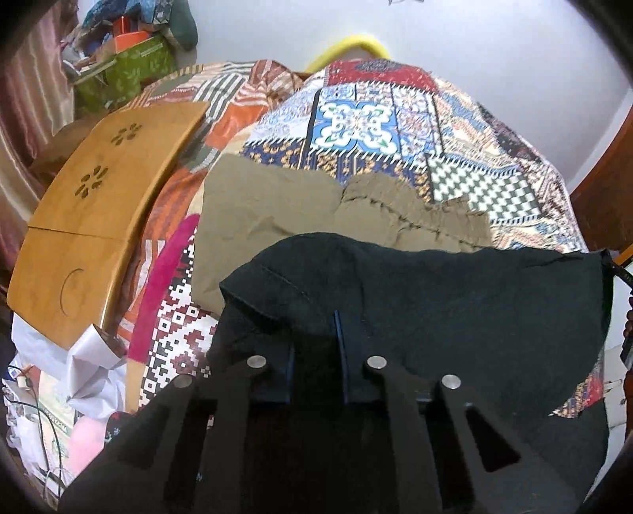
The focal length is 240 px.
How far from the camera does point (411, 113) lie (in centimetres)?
34.4

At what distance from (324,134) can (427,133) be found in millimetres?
174

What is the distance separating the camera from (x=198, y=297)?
16.1 centimetres

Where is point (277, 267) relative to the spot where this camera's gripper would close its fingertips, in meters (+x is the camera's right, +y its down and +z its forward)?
(-0.023, -0.028, 0.006)

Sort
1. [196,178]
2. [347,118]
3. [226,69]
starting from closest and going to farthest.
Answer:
[347,118] < [196,178] < [226,69]

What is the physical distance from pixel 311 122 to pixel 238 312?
31.8 centimetres

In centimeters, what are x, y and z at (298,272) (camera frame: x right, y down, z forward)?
(-1.1, 0.9, 13.6)

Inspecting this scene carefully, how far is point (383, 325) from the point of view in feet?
0.420

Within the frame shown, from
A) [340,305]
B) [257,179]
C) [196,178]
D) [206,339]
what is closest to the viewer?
[340,305]

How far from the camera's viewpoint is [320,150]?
1.011ft

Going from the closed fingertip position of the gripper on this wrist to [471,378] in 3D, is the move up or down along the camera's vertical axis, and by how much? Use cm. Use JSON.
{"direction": "down", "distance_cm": 4.2}

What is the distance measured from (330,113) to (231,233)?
27.3 centimetres

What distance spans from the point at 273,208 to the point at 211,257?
0.214 feet

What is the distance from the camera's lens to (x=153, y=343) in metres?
0.151

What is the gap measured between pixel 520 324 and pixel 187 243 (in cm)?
29.6

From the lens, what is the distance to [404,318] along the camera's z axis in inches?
5.14

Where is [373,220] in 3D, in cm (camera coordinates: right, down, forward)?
(4.7, -3.0, 20.0)

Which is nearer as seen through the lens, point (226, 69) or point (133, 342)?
point (133, 342)

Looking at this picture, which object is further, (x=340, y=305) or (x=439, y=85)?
(x=439, y=85)

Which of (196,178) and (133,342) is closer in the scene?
(133,342)

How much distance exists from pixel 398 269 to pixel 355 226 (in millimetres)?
61

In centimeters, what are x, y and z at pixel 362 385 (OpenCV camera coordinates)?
(1.5, 4.3, 7.2)

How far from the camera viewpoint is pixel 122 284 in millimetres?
242

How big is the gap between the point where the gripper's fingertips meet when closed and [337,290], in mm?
19

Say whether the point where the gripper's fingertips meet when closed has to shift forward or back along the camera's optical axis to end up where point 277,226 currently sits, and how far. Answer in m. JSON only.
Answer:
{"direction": "forward", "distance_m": 0.059}

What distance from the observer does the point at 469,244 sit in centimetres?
21.3

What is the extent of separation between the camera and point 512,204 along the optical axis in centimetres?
29.5
